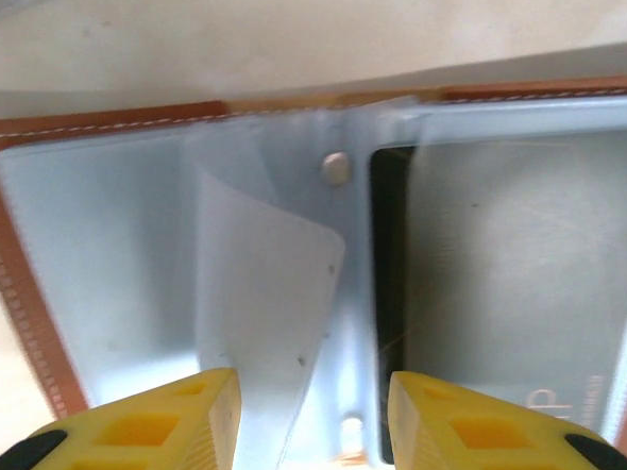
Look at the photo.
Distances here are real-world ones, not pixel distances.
Euclidean the point at [437, 173]–the point at [314, 442]	0.08 m
spatial distance the dark credit card seen at [509, 267] to the point at [3, 329]	0.13 m
Euclidean the point at [23, 7]–the point at [266, 73]	0.05 m
the dark credit card seen at [509, 267] behind the point at [417, 462] (depth)	0.02 m
the point at [3, 329] depth from viewpoint	0.11 m
farther target (the point at [266, 73], the point at [314, 442])	the point at [314, 442]
